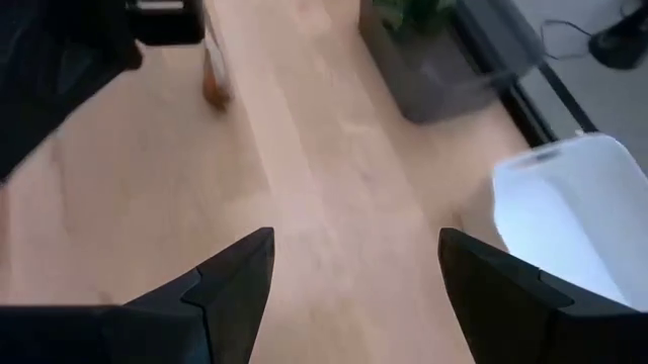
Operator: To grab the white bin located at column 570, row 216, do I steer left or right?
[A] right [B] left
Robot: A
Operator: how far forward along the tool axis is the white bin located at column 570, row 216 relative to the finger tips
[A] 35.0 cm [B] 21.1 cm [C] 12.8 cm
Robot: B
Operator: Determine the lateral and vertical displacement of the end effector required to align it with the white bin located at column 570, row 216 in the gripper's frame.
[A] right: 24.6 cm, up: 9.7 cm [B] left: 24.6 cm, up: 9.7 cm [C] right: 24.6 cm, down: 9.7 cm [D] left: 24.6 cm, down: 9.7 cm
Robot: C
